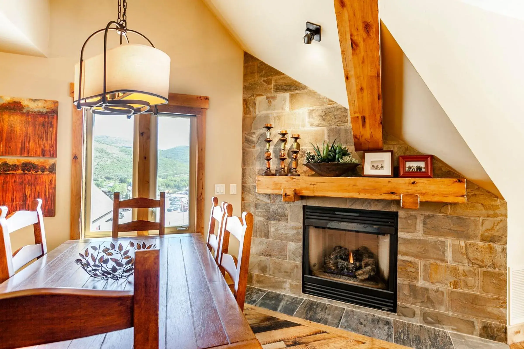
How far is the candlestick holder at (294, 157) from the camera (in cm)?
262.9
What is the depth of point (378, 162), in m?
2.28
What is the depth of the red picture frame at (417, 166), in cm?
216.6
